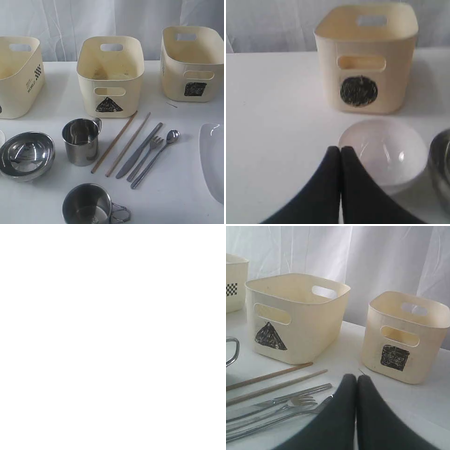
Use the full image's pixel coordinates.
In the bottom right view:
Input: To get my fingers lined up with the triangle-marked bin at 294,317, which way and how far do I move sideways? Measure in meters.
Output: The lateral move that lines the hand up with the triangle-marked bin at 294,317 is 0.121 m left.
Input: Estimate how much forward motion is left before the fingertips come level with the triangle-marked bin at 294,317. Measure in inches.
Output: Moving straight along its axis, the tool tip reaches the level of the triangle-marked bin at 294,317 after 13.1 in.
